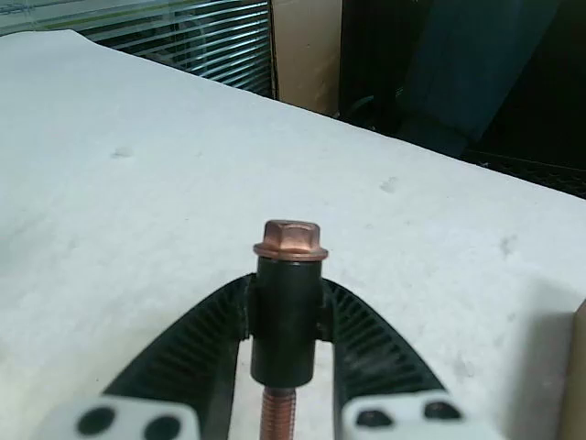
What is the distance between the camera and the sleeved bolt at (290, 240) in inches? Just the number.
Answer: 4.7
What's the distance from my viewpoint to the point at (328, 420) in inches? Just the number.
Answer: 8.1
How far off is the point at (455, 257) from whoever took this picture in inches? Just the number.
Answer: 12.1
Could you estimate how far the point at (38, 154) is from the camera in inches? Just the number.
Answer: 14.6
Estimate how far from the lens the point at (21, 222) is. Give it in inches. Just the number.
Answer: 11.9
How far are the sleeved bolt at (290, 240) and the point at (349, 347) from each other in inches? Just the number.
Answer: 1.4
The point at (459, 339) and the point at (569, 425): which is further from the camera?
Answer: point at (459, 339)
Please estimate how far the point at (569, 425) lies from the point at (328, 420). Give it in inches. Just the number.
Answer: 4.6
